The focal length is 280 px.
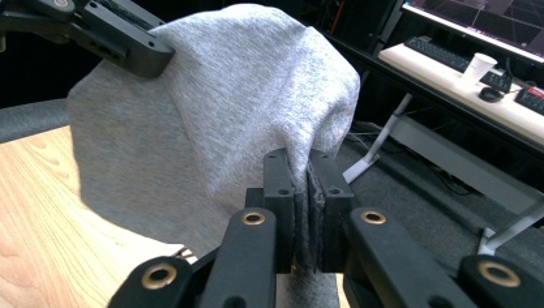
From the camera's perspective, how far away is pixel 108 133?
0.186 m

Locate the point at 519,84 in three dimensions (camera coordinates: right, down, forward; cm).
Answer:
(97.6, -27.6, 111.4)

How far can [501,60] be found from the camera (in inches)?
44.93

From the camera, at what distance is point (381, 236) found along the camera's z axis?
62 mm

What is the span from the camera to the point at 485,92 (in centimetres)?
93.2

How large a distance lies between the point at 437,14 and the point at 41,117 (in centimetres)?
161.6

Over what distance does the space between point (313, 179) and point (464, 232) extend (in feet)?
5.766

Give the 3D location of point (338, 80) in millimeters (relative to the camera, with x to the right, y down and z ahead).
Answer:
(28, -31, 119)

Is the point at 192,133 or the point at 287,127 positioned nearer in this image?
the point at 287,127

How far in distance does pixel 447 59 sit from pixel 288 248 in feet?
4.274

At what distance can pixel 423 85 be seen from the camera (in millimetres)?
887

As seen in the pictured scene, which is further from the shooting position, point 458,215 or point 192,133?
point 458,215

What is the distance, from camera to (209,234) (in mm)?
194

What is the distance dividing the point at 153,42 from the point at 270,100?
0.065m

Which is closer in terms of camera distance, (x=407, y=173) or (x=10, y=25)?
(x=10, y=25)

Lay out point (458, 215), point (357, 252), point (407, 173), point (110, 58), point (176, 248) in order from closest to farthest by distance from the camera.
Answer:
point (357, 252) < point (110, 58) < point (176, 248) < point (458, 215) < point (407, 173)

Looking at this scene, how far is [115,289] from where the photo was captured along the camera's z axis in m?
0.358

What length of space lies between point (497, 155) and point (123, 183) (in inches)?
74.80

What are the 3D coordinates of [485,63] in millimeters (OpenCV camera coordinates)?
(730, -310, 964)

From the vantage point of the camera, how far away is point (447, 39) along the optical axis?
4.191ft

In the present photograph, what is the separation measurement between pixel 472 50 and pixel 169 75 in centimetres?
143.7

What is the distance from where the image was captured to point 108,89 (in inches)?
6.77

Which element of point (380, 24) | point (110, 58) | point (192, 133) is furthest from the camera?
point (380, 24)
